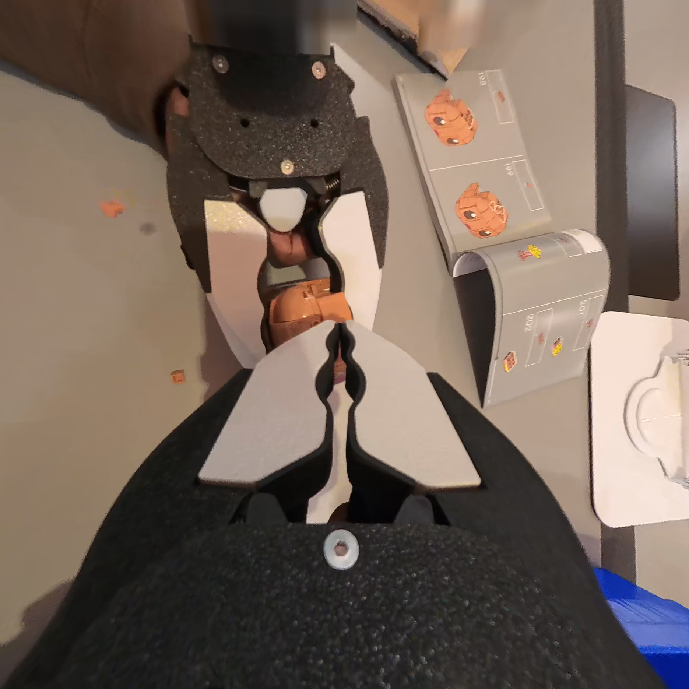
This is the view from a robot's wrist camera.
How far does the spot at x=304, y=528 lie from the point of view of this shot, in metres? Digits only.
0.052
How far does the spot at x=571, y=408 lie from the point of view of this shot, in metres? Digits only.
0.311
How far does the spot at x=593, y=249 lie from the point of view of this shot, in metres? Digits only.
0.263
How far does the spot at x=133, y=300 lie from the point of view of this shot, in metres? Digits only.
0.215
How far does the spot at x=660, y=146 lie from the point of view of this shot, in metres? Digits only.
0.366
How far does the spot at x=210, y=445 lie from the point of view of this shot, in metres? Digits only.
0.071
